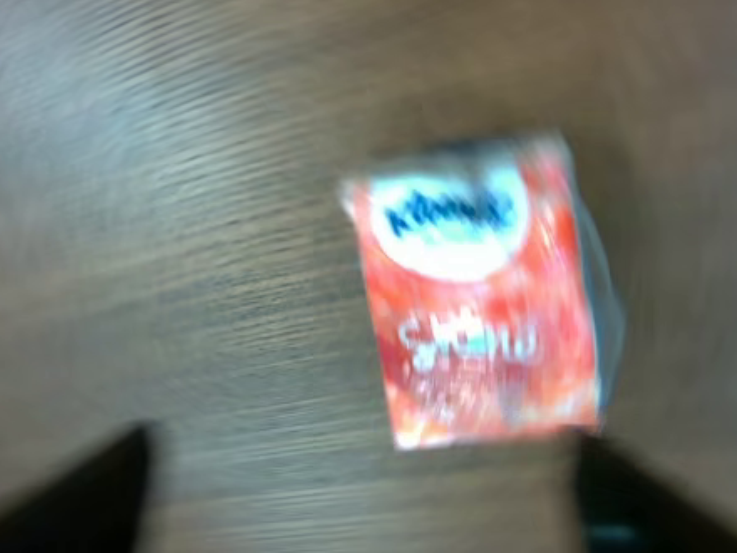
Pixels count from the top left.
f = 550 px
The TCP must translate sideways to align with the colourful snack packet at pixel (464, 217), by 2.3 centimetres right.
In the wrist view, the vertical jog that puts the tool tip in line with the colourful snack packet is 2.7 centimetres up.
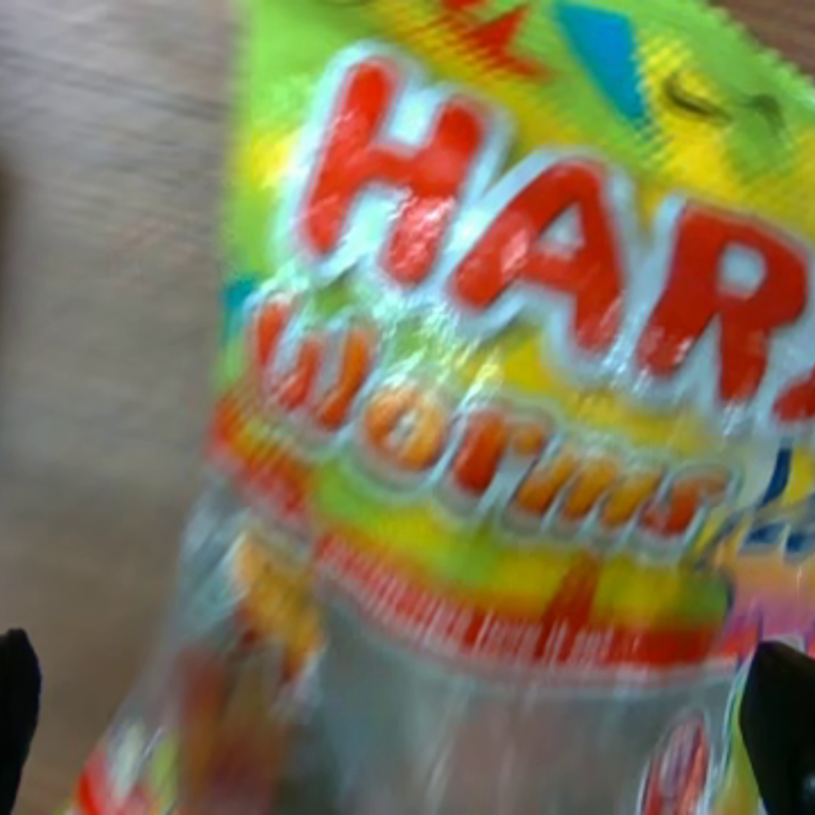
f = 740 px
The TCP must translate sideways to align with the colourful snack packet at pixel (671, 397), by 3.4 centimetres right.
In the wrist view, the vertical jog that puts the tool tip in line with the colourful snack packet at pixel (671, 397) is 3.5 centimetres up.
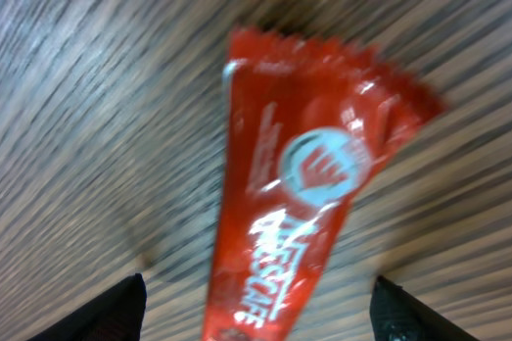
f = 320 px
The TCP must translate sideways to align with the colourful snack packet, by 1.2 centimetres right.
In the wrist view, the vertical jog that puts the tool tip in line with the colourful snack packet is 6.0 centimetres up.
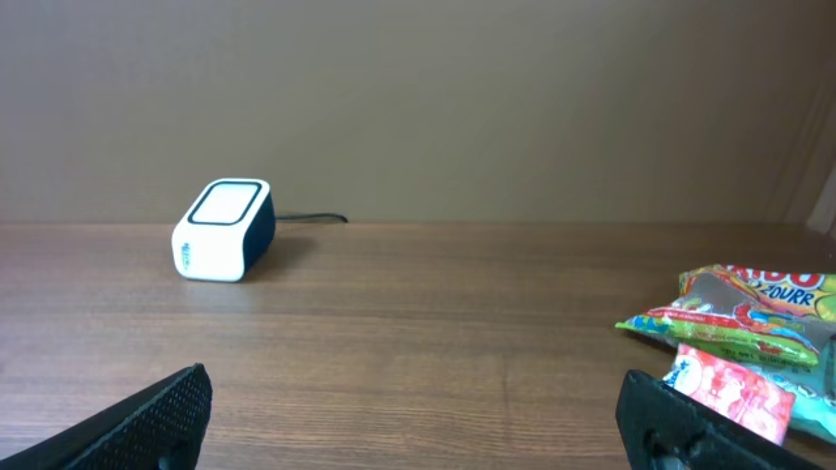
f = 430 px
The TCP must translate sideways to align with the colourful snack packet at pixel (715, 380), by 20.4 centimetres right.
